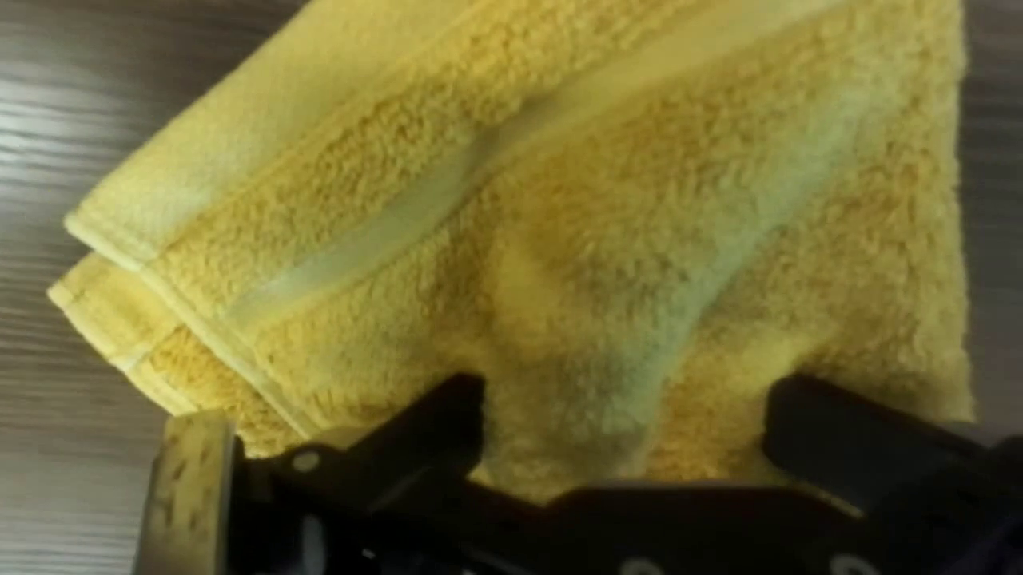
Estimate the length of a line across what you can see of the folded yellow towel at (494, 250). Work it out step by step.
Physical size ≈ 17.6 cm
Edge pixels: (92, 250), (961, 250)
Apparent size = 961 - 92 = 869 px
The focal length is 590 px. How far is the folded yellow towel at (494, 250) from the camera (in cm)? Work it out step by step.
Depth = focal length * physical size / apparent size = 590 * 17.6 / 869 = 11.9 cm
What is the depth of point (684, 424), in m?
0.135
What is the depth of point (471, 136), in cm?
11.6
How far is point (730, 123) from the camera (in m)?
0.108
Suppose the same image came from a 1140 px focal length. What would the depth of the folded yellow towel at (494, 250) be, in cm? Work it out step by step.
Depth = focal length * physical size / apparent size = 1140 * 17.6 / 869 = 23.1 cm
